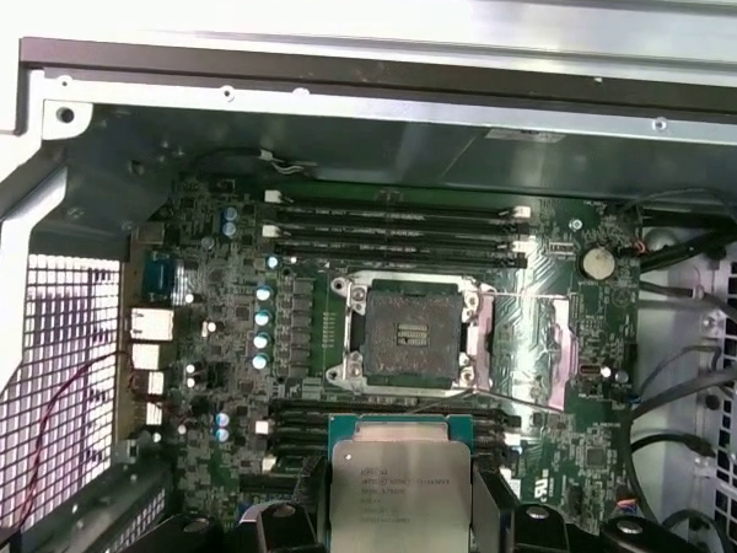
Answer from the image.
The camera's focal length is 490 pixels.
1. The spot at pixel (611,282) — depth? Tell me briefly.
The spot at pixel (611,282) has a depth from the camera of 307 mm.
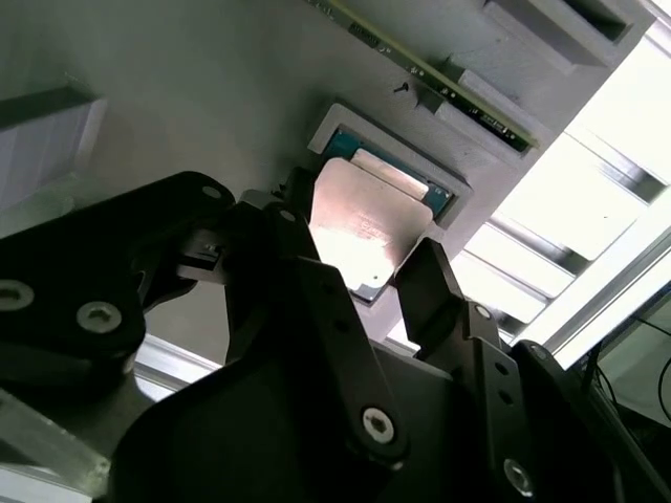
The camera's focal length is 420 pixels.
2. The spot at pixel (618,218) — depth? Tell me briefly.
The spot at pixel (618,218) has a depth from the camera of 169 mm.
